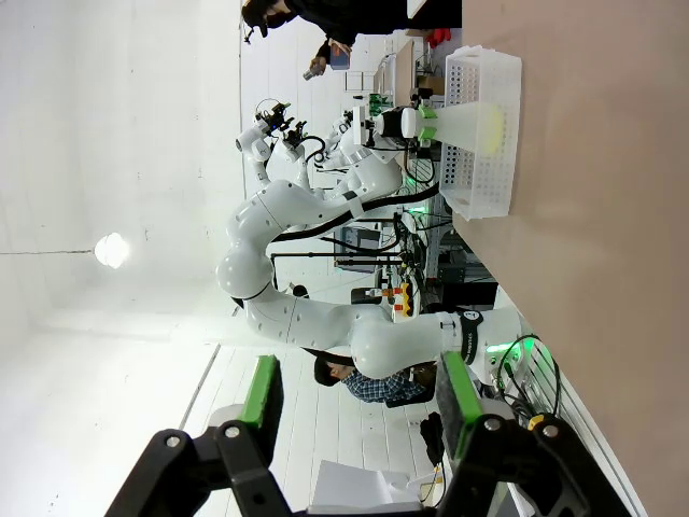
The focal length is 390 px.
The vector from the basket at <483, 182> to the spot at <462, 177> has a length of 19.1 centimetres.
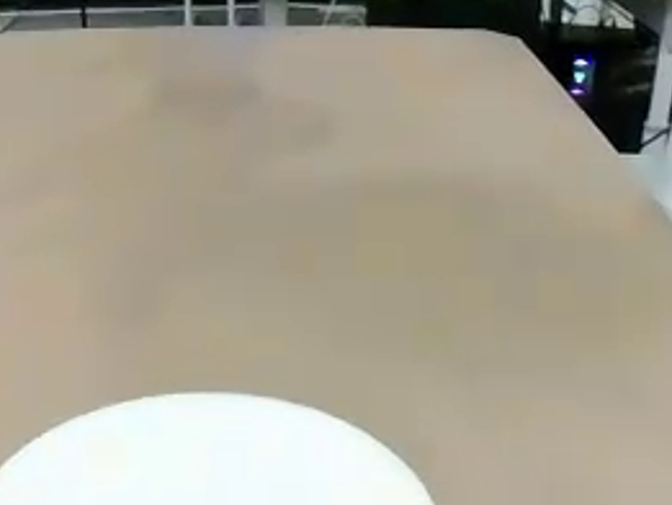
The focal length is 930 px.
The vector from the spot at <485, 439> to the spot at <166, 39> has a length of 68.6 centimetres.
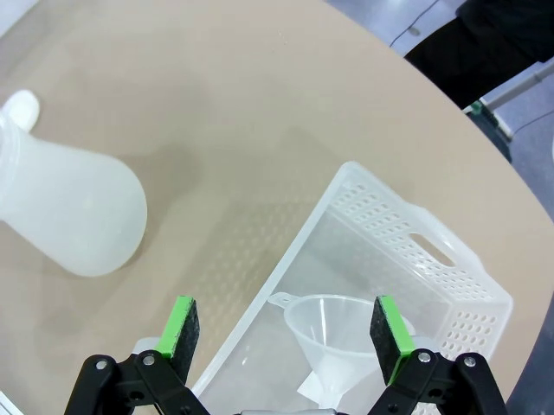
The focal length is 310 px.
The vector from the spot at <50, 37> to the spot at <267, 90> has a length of 28.4 centimetres.
